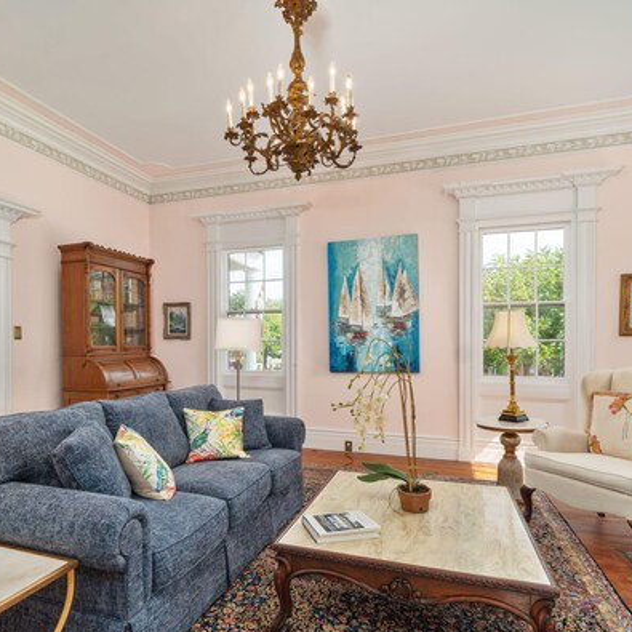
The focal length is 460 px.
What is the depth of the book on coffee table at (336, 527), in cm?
185.6
